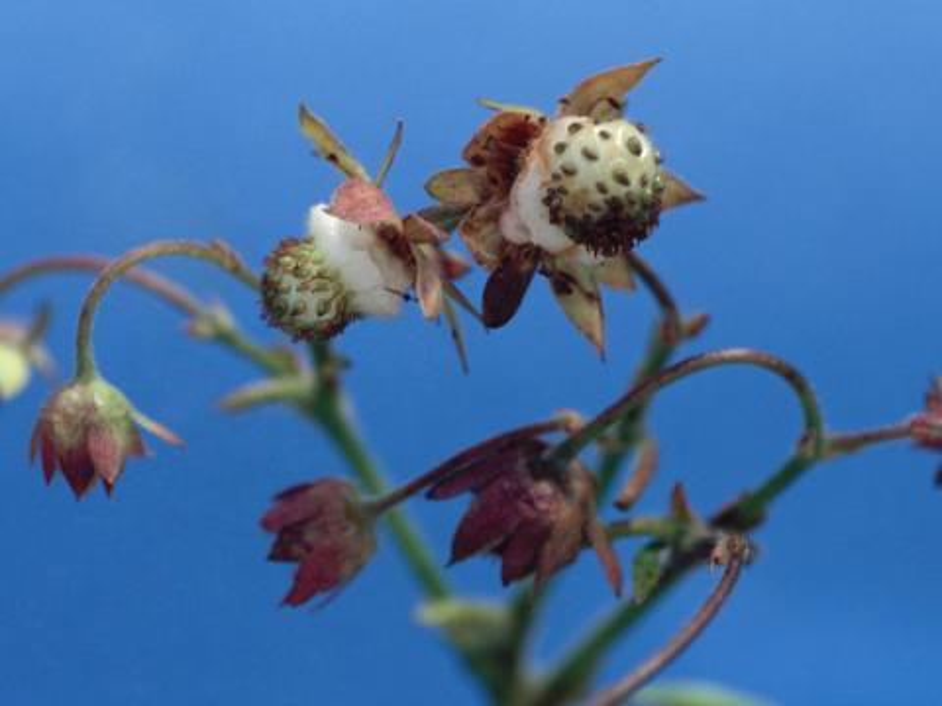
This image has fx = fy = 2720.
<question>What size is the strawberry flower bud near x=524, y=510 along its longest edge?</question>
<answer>1.6 centimetres.</answer>
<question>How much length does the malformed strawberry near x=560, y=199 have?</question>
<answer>2.3 centimetres.</answer>
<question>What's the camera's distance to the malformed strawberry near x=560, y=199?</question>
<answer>19.8 centimetres.</answer>
